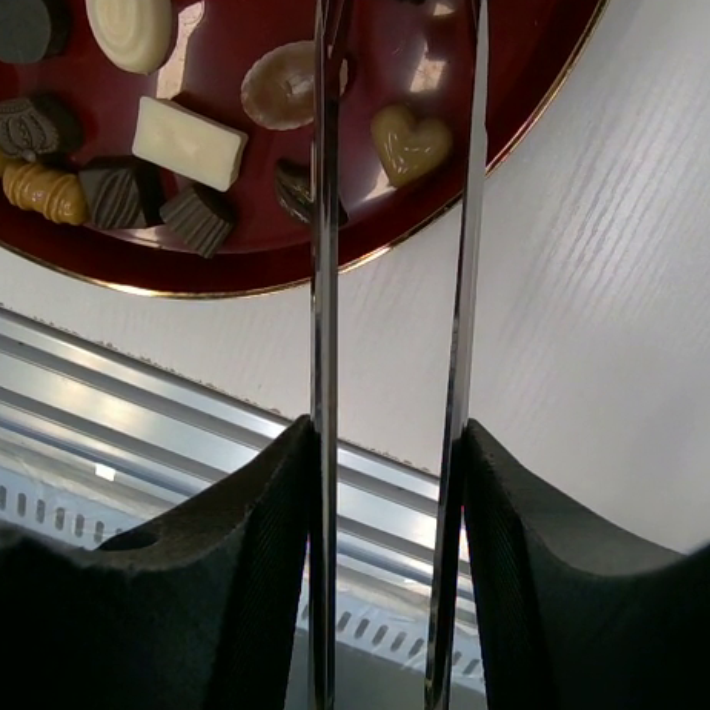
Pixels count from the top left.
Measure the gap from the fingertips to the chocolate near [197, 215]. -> Estimated at 12.2 centimetres.
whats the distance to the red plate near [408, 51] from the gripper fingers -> About 13.3 centimetres.
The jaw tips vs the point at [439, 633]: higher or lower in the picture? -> The jaw tips are higher in the picture.
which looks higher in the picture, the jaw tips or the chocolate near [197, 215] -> The chocolate near [197, 215] is higher in the picture.
